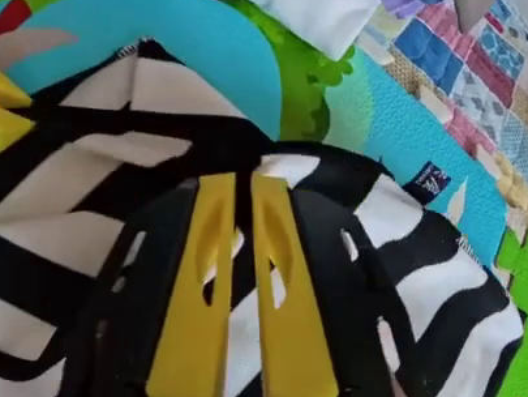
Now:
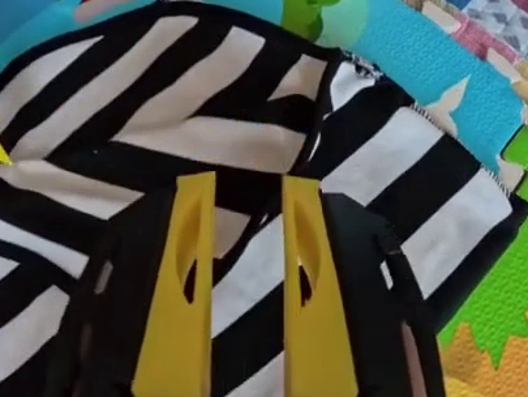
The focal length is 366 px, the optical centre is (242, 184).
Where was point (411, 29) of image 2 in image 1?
[414, 122]
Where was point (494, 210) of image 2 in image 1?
[506, 333]
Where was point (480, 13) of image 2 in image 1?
[462, 98]
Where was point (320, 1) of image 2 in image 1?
[321, 80]
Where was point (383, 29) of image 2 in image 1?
[390, 122]
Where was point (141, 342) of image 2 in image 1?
on the gripper
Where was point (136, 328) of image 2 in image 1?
on the gripper
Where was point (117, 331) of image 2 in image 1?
on the gripper
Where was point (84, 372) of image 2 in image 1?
on the gripper
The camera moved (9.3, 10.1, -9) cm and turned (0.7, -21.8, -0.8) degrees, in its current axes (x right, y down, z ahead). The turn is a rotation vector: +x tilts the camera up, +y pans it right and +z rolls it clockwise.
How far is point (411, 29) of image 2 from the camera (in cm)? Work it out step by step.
Match in image 1: (414, 122)
Lens distortion: too large to triangulate
Estimated depth: about 31.8 cm
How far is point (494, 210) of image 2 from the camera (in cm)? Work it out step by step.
Match in image 1: (506, 333)
Lens distortion: too large to triangulate
Estimated depth: about 22.2 cm
